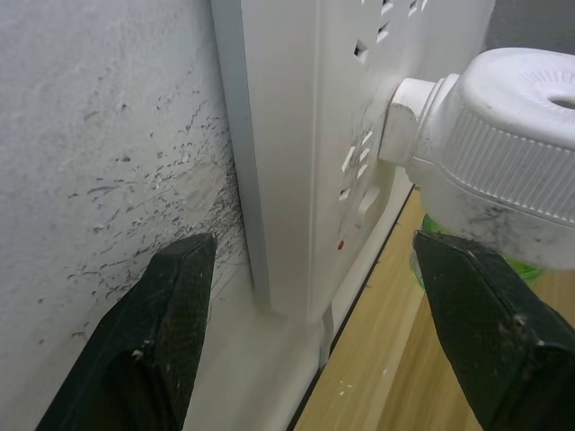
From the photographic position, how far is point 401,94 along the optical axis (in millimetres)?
122

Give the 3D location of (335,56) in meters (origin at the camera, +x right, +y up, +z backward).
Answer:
(0.011, 0.035, -0.078)

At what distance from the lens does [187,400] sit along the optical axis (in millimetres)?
73

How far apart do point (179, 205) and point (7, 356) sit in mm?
50

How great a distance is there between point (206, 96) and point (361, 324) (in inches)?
11.31

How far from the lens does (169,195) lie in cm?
9.3

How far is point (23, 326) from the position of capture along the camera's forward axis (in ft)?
0.24

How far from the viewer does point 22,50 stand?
0.06 meters

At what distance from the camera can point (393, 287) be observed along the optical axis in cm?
35.2

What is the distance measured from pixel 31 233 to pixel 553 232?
0.11 m

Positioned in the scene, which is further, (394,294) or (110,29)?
(394,294)

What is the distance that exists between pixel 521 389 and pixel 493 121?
0.06 metres

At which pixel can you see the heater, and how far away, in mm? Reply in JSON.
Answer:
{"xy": [503, 135], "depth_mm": 81}

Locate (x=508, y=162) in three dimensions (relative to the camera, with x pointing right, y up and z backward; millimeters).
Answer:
(51, 12, -82)

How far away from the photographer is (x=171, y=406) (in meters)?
0.06

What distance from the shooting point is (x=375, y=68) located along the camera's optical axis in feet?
0.33

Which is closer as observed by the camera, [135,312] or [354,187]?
[135,312]

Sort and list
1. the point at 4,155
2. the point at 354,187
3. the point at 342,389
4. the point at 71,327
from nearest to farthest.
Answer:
the point at 4,155 → the point at 71,327 → the point at 354,187 → the point at 342,389
